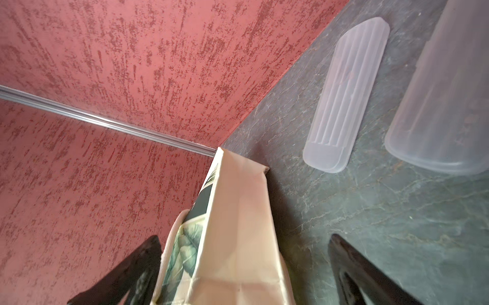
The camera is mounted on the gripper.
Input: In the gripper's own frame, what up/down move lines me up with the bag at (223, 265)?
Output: Down: 0.146 metres
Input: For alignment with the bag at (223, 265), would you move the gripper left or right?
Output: left
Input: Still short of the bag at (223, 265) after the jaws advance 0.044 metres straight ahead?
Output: Yes
